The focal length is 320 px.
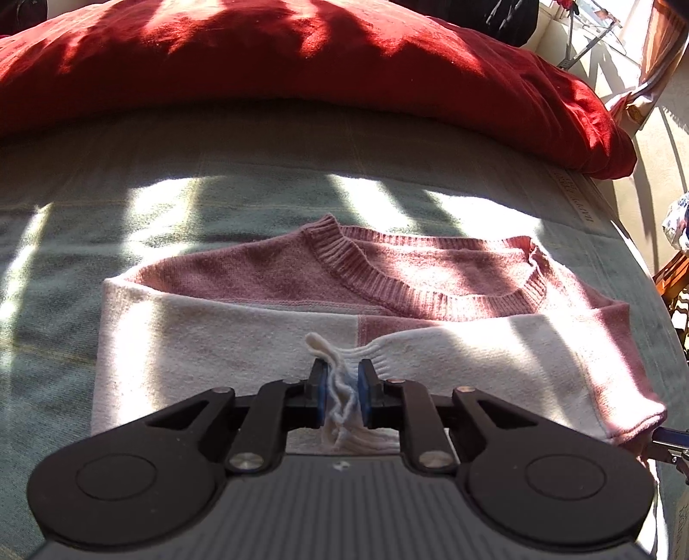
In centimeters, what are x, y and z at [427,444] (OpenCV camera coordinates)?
(2.0, 3.5, 6.6)

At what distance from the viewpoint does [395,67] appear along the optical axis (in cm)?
31.4

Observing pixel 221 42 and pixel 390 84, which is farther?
pixel 390 84

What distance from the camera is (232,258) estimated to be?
0.204 meters

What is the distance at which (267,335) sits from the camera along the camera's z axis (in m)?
0.180

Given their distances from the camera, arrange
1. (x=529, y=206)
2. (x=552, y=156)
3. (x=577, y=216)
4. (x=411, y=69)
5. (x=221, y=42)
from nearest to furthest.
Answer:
1. (x=221, y=42)
2. (x=411, y=69)
3. (x=529, y=206)
4. (x=577, y=216)
5. (x=552, y=156)

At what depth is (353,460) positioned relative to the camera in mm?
61

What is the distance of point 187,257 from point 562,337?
28.6cm

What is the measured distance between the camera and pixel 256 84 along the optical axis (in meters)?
0.303

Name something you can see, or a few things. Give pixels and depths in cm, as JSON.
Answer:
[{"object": "sweater", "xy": [388, 297], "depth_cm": 21.2}, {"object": "green bedspread", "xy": [129, 207], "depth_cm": 22.6}, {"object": "red duvet", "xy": [302, 60], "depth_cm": 29.3}]

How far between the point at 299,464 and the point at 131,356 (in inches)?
5.47

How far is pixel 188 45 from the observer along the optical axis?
0.253 metres

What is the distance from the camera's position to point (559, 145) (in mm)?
427

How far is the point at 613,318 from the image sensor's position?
261 mm

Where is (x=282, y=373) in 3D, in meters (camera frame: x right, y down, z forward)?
(-0.032, 0.045, 0.169)

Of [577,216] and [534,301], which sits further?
[577,216]

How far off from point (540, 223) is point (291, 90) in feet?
1.117

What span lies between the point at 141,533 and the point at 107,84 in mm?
432
